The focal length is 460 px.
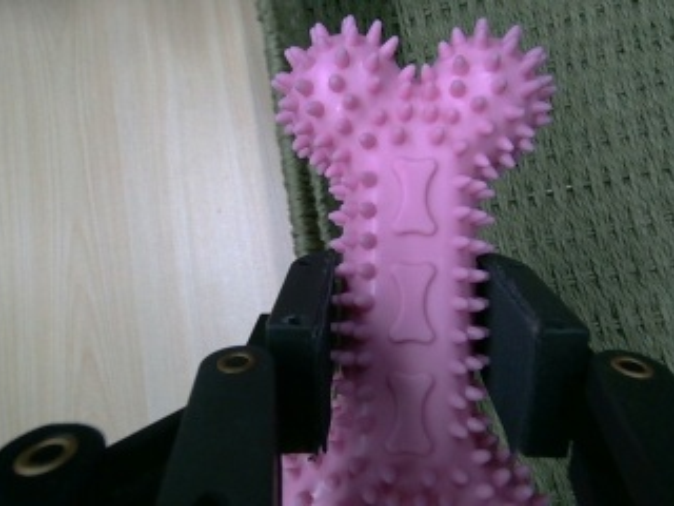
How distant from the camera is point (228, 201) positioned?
0.294 metres

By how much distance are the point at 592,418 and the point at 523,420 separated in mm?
11

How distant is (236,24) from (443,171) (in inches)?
11.32

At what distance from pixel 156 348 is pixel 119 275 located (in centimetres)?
5.5

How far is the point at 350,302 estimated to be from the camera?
0.079 meters

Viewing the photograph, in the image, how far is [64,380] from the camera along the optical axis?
0.296 m

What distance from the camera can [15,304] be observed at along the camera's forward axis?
313mm

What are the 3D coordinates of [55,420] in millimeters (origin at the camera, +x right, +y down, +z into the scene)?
(-175, 105, 293)

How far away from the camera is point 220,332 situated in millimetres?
281

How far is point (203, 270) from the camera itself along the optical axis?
0.290 meters

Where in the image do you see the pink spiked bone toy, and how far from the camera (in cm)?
[413,211], 7.7 cm

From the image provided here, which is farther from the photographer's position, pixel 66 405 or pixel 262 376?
pixel 66 405

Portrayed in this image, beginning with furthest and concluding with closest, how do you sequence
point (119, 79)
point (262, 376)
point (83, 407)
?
point (119, 79)
point (83, 407)
point (262, 376)

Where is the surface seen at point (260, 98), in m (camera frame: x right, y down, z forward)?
(-0.050, -0.101, 0.302)

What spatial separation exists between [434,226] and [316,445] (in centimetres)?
4.0

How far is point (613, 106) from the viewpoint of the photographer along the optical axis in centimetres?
25.1

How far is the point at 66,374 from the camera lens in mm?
297

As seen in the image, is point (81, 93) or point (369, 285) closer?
point (369, 285)
